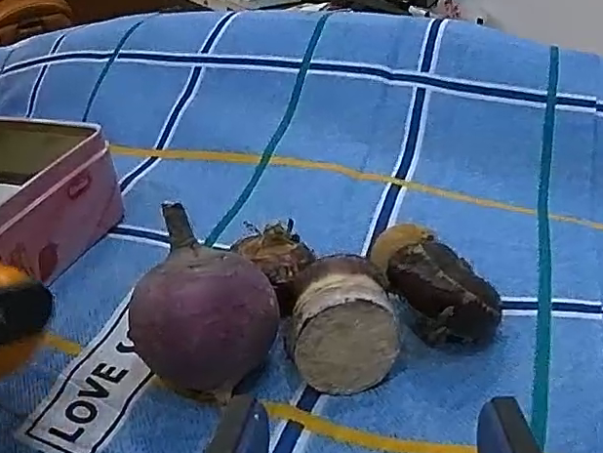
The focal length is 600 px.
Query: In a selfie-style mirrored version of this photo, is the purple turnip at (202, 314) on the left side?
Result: no
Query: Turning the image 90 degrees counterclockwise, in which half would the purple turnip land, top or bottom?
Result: bottom
